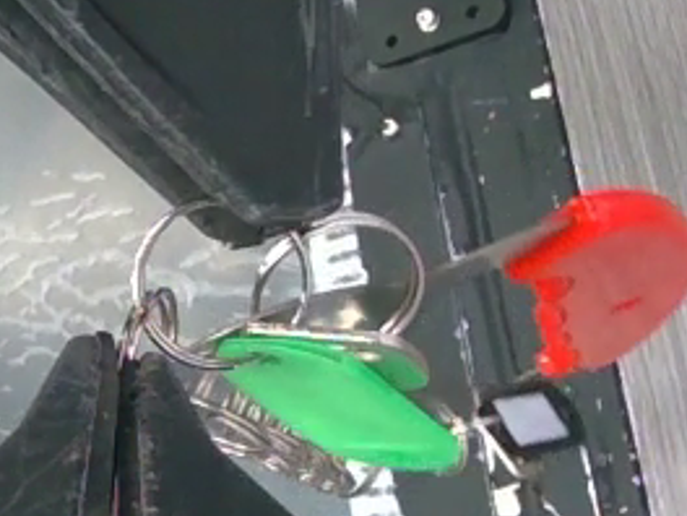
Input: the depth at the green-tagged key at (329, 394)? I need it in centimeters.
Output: 15.4 centimeters
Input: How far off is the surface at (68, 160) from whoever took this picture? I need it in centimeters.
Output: 63.4 centimeters
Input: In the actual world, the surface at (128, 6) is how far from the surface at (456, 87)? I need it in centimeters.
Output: 41.2 centimeters
